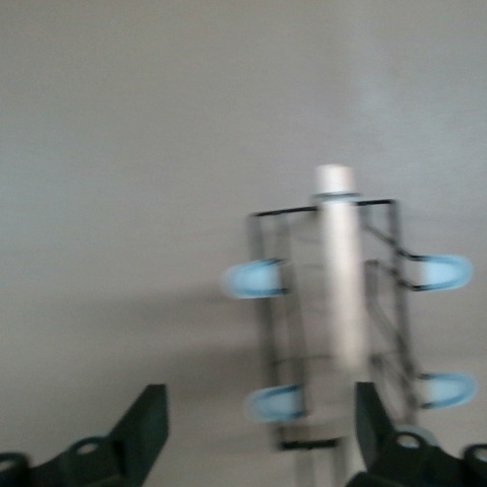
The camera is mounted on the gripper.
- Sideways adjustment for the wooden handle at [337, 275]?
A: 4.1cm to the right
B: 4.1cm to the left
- A: 4.1cm to the right
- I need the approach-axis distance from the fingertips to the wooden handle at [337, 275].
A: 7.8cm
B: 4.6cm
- A: 7.8cm
